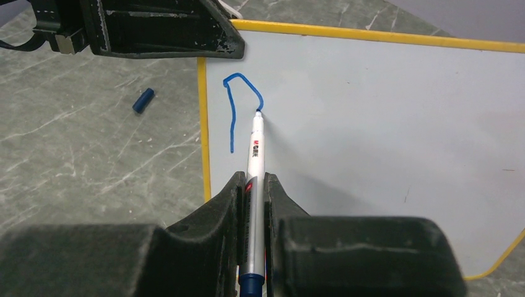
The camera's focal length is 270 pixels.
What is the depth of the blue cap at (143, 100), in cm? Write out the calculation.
Physical size ≈ 4.3 cm
Endpoints: (135, 112), (152, 89)
Size in the image = √((152 - 135)² + (112 - 89)²) = 29 px
Depth = focal length · physical size / size in the image = 270 · 4.3 / 29 = 40.0 cm
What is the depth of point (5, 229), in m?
0.331
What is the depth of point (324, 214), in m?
0.270
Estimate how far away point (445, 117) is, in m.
0.219
